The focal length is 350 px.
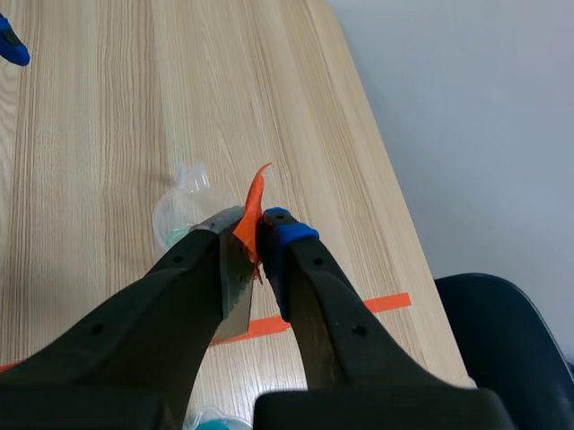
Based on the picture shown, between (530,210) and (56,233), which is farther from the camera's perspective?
(530,210)

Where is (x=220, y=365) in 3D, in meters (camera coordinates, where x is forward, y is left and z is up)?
(0.393, 0.082, -0.171)

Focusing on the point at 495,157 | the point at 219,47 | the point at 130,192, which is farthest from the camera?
the point at 495,157

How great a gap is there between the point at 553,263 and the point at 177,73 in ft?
3.859

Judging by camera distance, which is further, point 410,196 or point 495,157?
point 410,196

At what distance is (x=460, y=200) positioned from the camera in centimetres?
106.5

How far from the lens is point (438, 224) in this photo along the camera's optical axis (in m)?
1.181

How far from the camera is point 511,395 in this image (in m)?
0.525

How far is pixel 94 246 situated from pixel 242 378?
22.4cm

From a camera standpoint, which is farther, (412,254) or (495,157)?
(495,157)

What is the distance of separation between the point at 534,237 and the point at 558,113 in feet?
1.362

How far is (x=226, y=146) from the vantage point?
523 millimetres

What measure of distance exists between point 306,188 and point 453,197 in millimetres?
703

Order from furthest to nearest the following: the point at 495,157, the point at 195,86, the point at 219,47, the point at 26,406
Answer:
1. the point at 495,157
2. the point at 219,47
3. the point at 195,86
4. the point at 26,406

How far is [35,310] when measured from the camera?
1.131ft

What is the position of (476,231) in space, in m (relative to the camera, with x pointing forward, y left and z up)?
(1.122, -0.592, -0.059)

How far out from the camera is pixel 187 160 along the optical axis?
486 millimetres

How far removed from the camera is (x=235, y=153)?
524 mm

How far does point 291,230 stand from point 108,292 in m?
0.346

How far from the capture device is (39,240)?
37.2 cm

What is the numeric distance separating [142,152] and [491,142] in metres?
0.836

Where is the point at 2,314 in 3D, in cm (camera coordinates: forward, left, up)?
(33.3, 28.0, -9.8)

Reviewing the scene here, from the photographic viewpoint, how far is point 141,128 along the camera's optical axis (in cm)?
47.7
